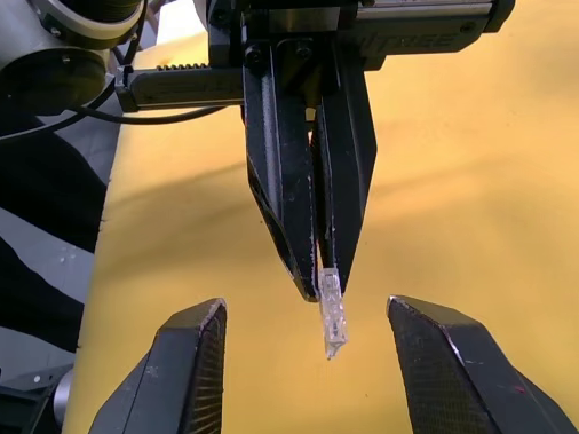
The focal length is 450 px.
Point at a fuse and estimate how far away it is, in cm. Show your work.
Location: (330, 286)
Opposite edges: (326, 269), (337, 350)
Apparent span = sqrt((337 - 326)**2 + (350 - 269)**2) = 82 px
Physical span ~ 1.9 cm
Depth = focal length * physical span / apparent span = 450 * 1.9 / 82 = 10.4 cm
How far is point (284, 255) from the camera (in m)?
0.111
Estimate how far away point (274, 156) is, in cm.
11.5
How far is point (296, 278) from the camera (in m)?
0.106
